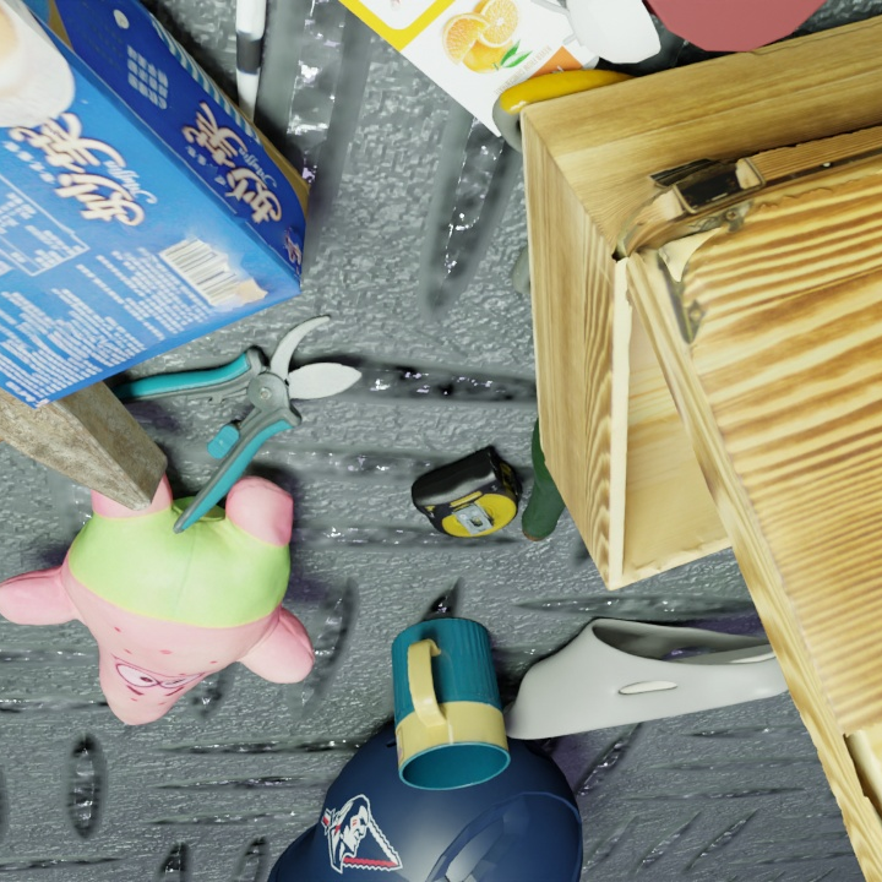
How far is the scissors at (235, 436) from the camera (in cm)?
60.4
